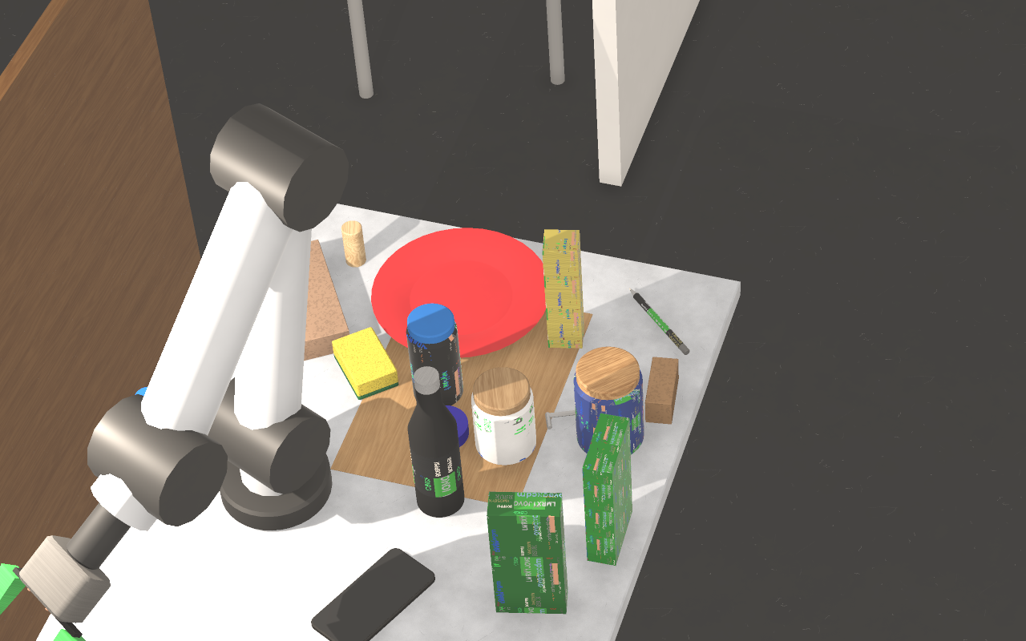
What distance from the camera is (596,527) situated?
3090 millimetres

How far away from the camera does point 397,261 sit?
11.457ft

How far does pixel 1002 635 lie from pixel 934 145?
115.0 centimetres

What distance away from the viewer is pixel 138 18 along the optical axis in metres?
3.419

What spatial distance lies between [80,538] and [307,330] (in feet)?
1.876

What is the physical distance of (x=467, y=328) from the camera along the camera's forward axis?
134.40 inches

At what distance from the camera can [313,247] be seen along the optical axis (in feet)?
11.436

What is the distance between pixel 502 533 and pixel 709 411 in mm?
1554

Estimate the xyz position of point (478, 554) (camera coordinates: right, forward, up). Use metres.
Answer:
(-0.043, 3.160, -0.286)

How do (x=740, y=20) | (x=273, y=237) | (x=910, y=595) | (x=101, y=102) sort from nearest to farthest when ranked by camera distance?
(x=273, y=237), (x=101, y=102), (x=910, y=595), (x=740, y=20)

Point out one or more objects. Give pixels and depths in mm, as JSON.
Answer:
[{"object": "jar", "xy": [608, 393], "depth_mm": 3156}, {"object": "bottle", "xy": [434, 449], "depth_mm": 3106}]

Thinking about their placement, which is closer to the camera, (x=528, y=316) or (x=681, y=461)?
(x=528, y=316)

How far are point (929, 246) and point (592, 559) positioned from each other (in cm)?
178.6

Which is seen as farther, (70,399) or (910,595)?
(910,595)

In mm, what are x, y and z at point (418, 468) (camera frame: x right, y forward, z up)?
(-116, 3145, -180)

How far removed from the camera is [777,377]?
4539 millimetres

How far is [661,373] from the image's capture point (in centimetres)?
329.3

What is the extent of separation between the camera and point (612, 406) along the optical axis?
10.395ft
